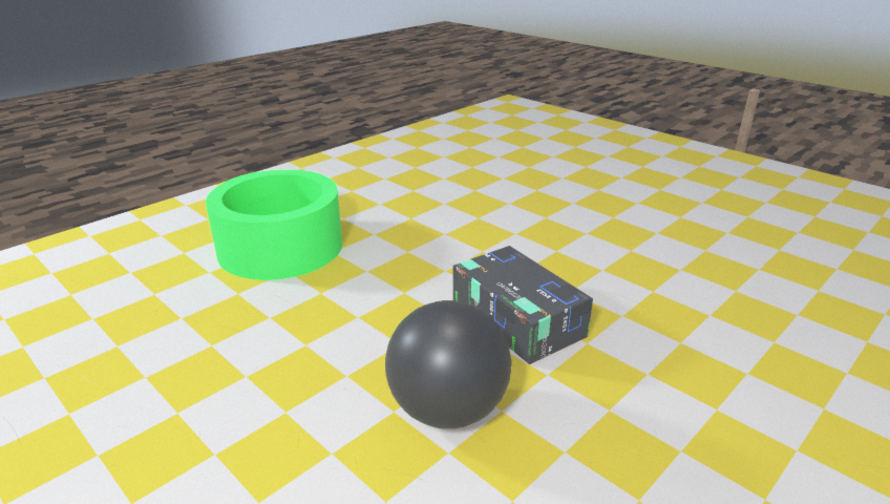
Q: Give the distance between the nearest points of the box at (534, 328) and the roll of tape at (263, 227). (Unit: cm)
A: 11 cm
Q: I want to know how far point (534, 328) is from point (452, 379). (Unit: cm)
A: 9 cm
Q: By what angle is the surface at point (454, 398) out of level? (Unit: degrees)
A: 80 degrees
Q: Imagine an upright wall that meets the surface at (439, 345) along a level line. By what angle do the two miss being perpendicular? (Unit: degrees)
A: 36 degrees
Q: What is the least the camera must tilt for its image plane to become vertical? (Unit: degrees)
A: 30 degrees
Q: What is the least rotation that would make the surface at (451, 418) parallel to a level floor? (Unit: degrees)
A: 75 degrees
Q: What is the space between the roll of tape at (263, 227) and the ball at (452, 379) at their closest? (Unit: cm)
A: 15 cm
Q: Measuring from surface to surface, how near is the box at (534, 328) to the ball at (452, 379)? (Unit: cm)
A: 3 cm
